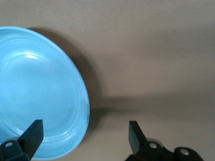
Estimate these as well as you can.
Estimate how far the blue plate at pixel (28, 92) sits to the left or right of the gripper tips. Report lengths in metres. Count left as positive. 0.09
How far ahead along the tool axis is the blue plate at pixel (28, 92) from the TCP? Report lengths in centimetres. 6
